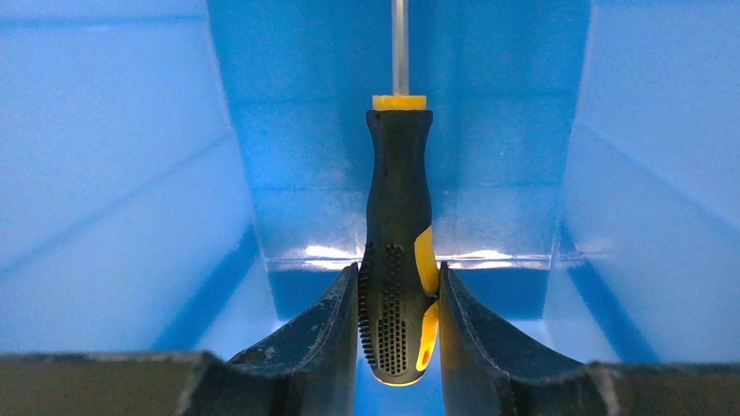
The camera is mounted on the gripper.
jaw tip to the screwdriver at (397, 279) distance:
1.8cm.
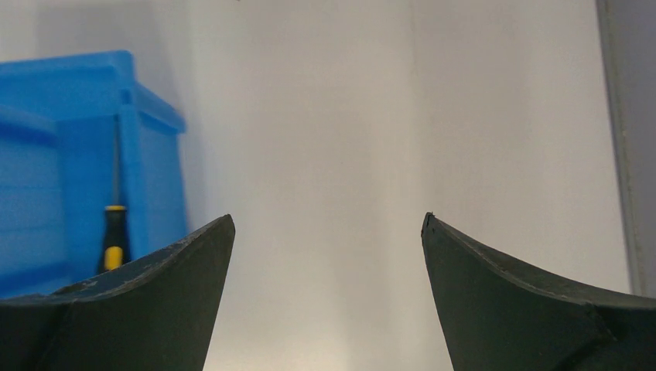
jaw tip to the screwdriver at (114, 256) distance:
27.9cm.
